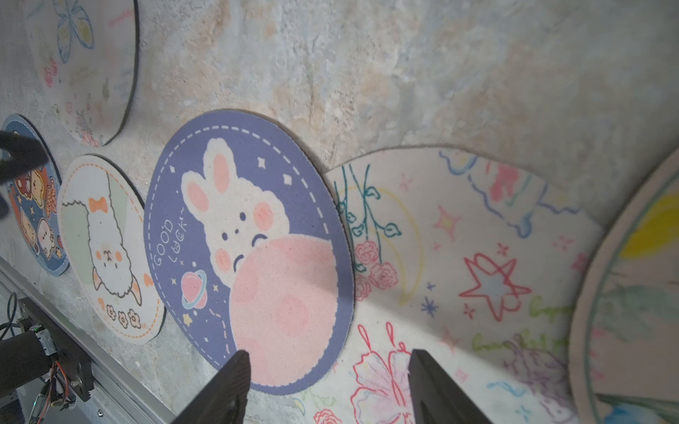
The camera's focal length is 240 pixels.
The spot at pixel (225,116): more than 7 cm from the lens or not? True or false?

True.

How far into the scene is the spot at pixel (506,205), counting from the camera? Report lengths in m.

Approximately 0.090 m.

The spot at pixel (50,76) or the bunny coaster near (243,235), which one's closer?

The bunny coaster near (243,235).

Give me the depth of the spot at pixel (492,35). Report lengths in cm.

Approximately 8.3 cm.

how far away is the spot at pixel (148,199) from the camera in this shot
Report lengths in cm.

Approximately 19.3 cm.

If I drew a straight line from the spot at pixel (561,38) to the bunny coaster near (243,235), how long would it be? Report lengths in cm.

Approximately 16.4 cm.

